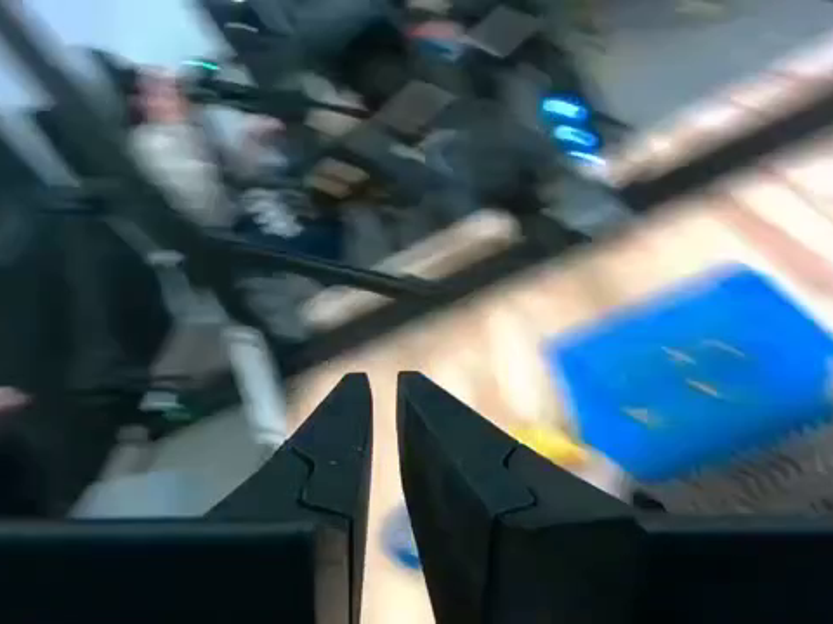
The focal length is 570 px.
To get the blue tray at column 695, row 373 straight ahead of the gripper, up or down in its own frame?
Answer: Down.
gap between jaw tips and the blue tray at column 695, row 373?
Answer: 14 in.
